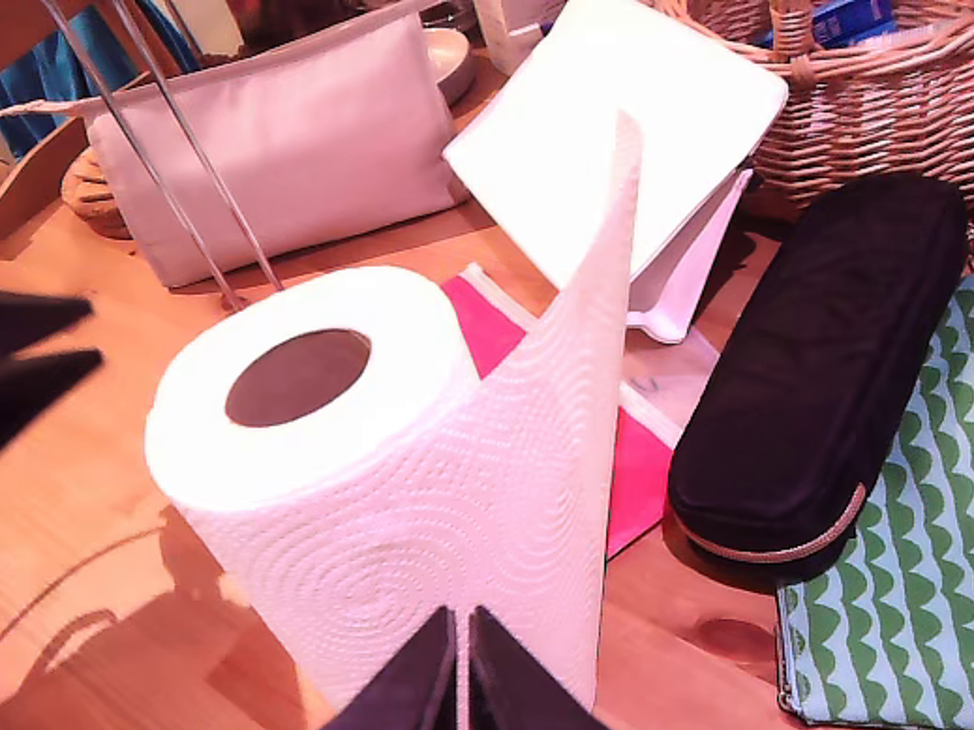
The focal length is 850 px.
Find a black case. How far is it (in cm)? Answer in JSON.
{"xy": [830, 378], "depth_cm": 37.9}
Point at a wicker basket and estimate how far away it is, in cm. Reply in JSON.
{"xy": [886, 94], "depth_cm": 43.1}
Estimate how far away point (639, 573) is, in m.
0.411
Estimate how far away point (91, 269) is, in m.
0.758
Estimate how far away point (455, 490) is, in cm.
23.0
